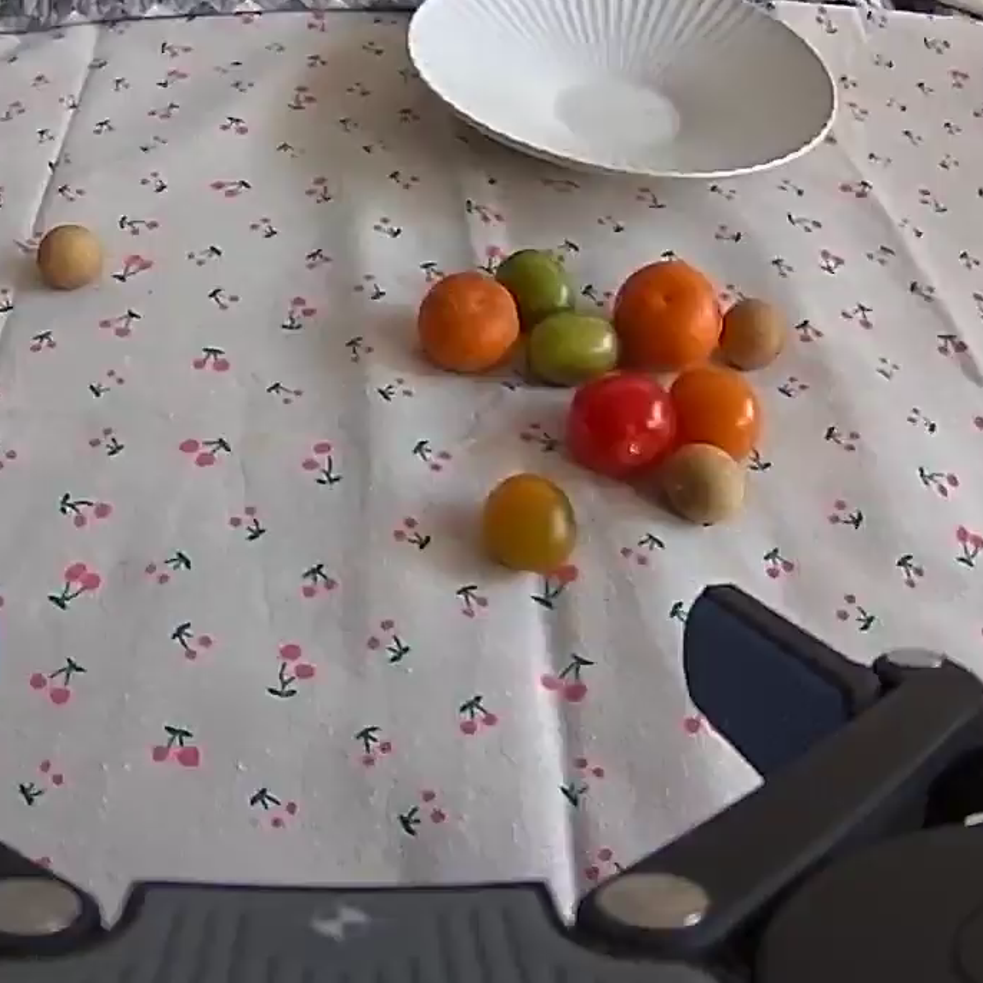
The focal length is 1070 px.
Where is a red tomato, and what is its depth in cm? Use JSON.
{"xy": [621, 422], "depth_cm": 34.9}
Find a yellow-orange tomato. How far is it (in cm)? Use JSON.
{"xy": [528, 522], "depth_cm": 32.7}
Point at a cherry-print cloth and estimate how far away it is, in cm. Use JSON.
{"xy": [209, 240], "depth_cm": 46.4}
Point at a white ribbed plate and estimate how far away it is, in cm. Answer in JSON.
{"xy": [783, 60], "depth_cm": 51.2}
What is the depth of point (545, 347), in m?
0.387
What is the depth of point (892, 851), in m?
0.057
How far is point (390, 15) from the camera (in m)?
0.603
